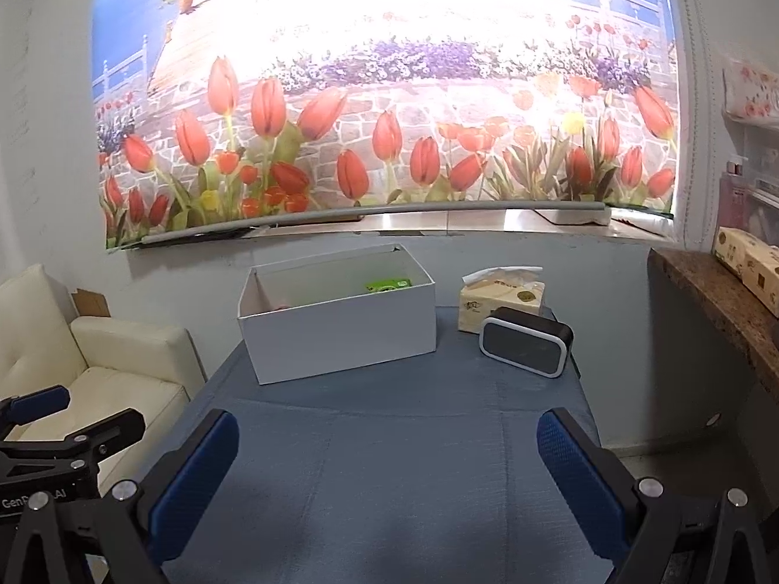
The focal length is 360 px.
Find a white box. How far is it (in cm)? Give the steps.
Pixel: (327, 322)
Edge pixels: (240, 329), (435, 293)
Apparent span = √((435 - 240)² + (329 - 293)²) = 198 px
Physical span ≈ 28.3 cm
Distance from the camera = focal length × physical span / apparent span = 360 × 28.3 / 198 = 51.5 cm
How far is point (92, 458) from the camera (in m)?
0.114
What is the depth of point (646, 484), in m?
0.062
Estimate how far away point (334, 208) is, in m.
0.711
